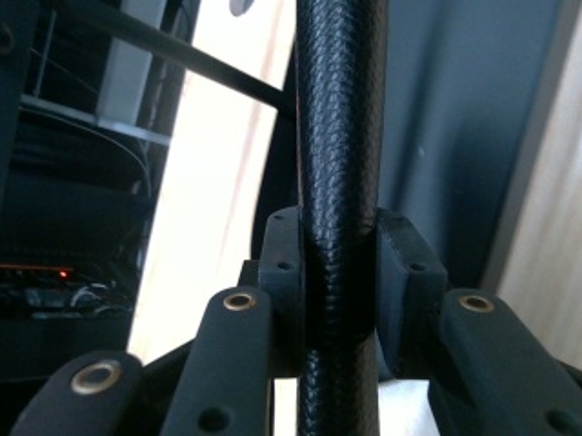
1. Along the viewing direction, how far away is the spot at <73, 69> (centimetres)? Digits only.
144
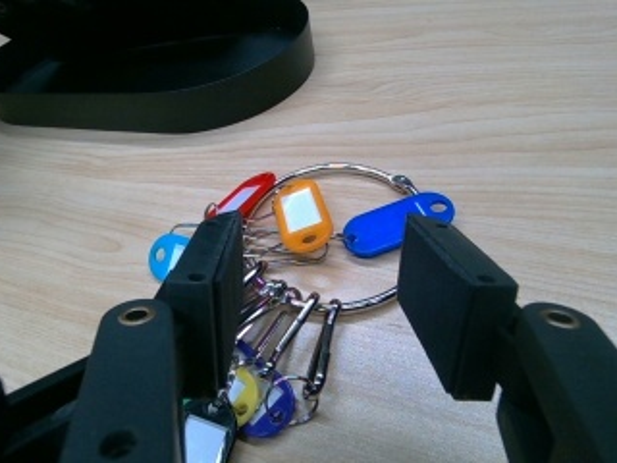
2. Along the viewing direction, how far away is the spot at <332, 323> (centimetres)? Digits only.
15
